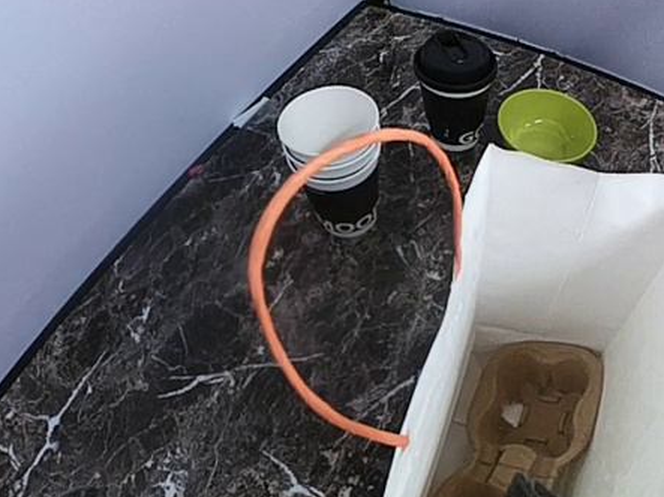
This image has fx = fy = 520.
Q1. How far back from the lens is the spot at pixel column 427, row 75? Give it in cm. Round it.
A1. ~49 cm

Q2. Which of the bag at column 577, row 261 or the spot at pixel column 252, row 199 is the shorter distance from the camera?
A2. the bag at column 577, row 261

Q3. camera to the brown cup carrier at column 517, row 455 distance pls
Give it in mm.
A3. ~348 mm

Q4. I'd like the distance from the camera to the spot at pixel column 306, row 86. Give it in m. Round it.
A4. ~0.68 m

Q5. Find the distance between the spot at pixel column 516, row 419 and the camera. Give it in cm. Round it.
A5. ~41 cm

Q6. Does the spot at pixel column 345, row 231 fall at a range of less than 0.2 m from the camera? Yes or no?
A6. no

